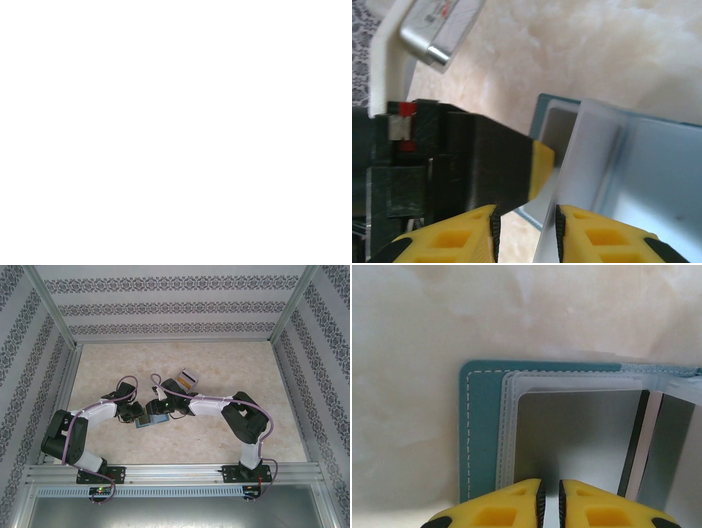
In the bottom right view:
Input: How far is the pale pocket page at (572, 428) in front of your fingers, counting only the gripper's forward direction? Roughly is fine.
Output: 0.01 meters
Input: What is the two-direction offset between the gripper axis and the pale pocket page at (572, 428)? Roughly is fine.
Output: right 0.01 meters; up 0.02 meters
